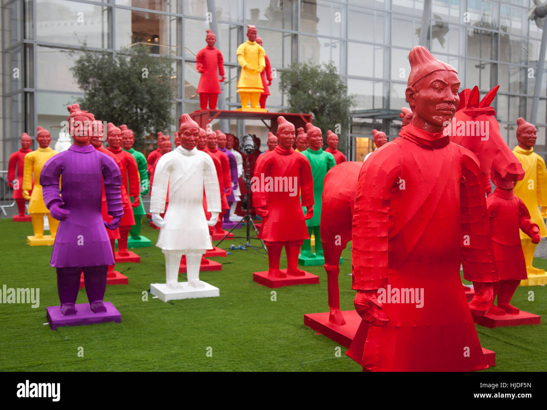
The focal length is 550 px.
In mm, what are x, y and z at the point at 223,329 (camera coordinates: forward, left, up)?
(4993, 452, -1119)

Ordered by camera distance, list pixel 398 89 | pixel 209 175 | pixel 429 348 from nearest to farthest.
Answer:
pixel 429 348 < pixel 209 175 < pixel 398 89

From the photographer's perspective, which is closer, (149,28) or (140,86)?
(140,86)

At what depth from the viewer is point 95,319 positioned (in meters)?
5.06

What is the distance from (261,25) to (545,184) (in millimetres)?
14996

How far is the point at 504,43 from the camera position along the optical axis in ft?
84.5

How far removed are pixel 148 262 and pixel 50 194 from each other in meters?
3.54

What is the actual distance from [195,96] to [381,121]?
8170 mm

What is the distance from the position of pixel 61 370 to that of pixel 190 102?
50.6 feet

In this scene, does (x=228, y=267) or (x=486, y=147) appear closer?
(x=486, y=147)

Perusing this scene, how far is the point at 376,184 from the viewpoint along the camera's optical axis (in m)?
2.71

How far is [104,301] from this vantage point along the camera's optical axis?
589 cm

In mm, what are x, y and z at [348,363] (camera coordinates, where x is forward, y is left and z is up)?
(4113, -557, -1177)

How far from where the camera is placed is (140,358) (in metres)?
4.19

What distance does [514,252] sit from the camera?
5263 millimetres

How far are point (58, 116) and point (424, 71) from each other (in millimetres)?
15677

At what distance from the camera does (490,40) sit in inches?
994

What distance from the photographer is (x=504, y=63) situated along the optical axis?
25.8m

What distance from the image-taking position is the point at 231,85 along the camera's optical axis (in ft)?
62.3

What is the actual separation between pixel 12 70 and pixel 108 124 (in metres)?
10.7

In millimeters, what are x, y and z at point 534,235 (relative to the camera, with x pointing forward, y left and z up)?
(5314, -2506, -294)

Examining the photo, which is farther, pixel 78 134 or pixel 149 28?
pixel 149 28

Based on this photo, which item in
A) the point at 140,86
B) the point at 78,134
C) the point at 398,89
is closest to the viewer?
the point at 78,134
